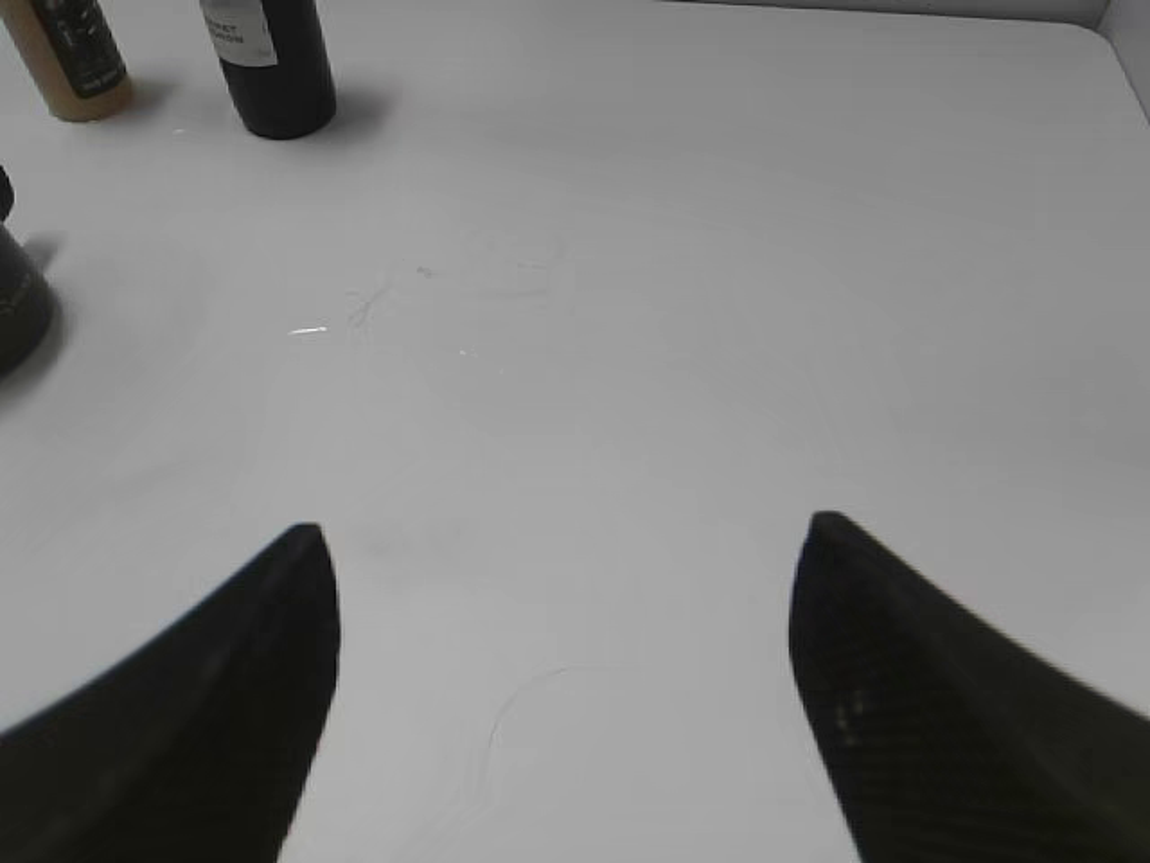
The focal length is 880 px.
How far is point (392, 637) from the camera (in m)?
0.330
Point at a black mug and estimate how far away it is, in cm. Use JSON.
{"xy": [26, 301], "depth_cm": 41.0}
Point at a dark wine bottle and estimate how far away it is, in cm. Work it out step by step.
Position in the image: (270, 44)
Edges: (225, 75), (323, 50)
Size in the image = √((323 − 225)² + (75 − 50)²) = 101 px
Real size ≈ 5.6 cm
Depth = focal length × real size ÷ size in the image = 880 × 5.6 ÷ 101 = 48.8 cm
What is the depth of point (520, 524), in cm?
36.1
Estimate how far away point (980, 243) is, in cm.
46.6
